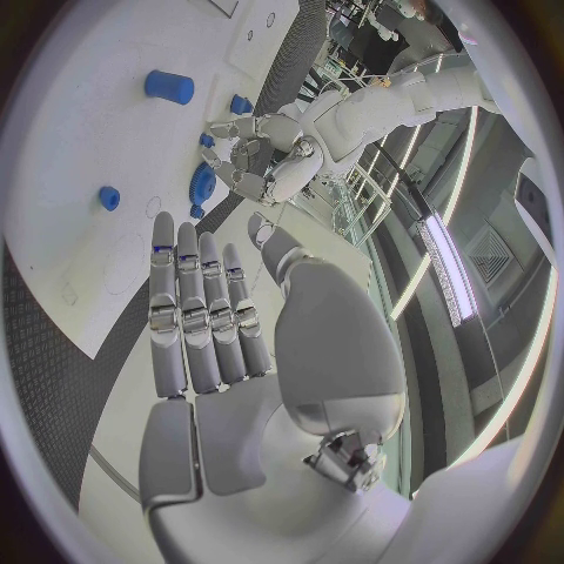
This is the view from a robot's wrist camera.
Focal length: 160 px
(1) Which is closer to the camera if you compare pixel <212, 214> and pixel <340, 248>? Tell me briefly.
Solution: For pixel <212, 214> versus pixel <340, 248>, closer to the camera is pixel <212, 214>.
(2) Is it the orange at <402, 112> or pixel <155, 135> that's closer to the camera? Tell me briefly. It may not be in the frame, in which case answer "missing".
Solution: missing
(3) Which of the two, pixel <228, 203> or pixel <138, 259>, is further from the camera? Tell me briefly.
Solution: Comparing how far pixel <228, 203> and pixel <138, 259> are from the camera, the farther is pixel <228, 203>.
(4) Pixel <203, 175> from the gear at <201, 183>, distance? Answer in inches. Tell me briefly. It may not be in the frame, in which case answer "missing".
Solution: The straight-line distance between pixel <203, 175> and the gear at <201, 183> is 0.4 in.
